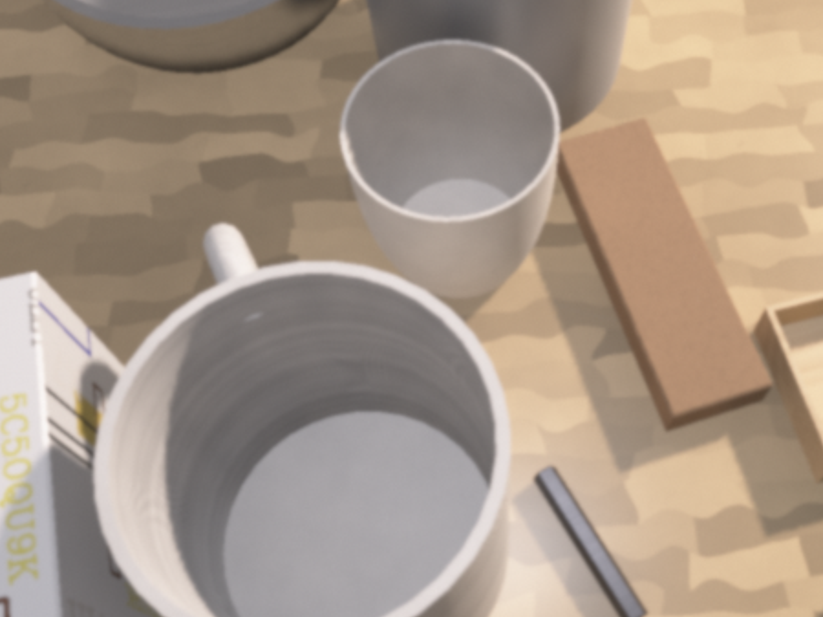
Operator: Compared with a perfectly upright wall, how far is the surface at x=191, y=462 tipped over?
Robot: about 0 degrees
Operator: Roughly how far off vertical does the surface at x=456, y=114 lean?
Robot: about 6 degrees
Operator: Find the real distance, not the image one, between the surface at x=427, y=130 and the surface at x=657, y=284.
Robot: about 9 centimeters
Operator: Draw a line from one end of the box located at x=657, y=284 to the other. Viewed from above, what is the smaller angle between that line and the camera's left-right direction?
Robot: about 74 degrees
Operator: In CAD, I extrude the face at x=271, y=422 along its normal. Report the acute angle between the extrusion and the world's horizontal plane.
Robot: about 0 degrees
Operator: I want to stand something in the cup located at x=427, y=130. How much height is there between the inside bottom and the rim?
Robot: about 6 centimeters
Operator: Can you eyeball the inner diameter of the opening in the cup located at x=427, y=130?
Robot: about 6 centimeters
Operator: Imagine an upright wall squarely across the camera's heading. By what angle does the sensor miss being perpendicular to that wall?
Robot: about 28 degrees
